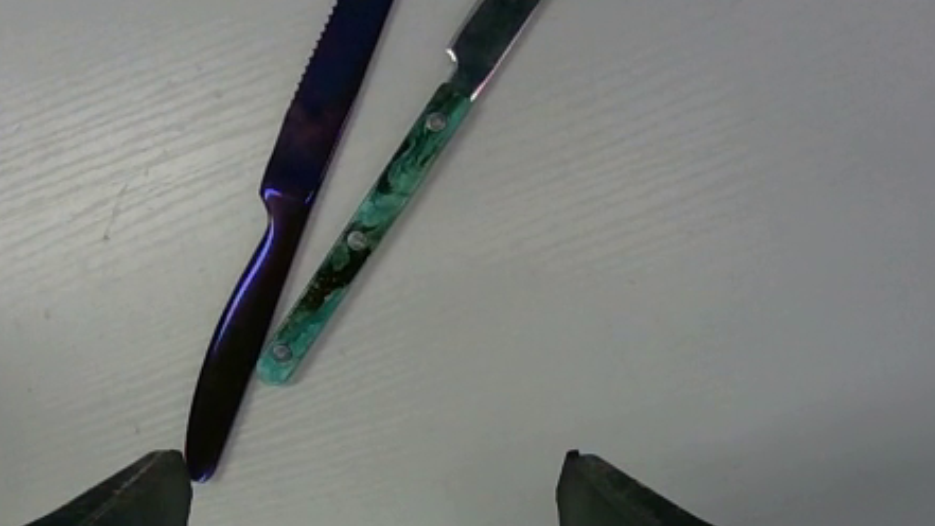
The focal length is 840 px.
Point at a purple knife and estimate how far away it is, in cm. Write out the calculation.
Position in the image: (312, 147)
Opposite edges: (270, 161), (323, 181)
Size in pixels = sqrt((323 - 270)**2 + (181 - 161)**2) = 57 px
Real size ~ 1.9 cm
Distance from the camera = focal length * real size / size in pixels = 840 * 1.9 / 57 = 28.0 cm
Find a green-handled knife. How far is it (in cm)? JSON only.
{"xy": [376, 232], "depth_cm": 27.5}
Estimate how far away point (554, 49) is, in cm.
26.7
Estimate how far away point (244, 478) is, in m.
0.29
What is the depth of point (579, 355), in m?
0.28
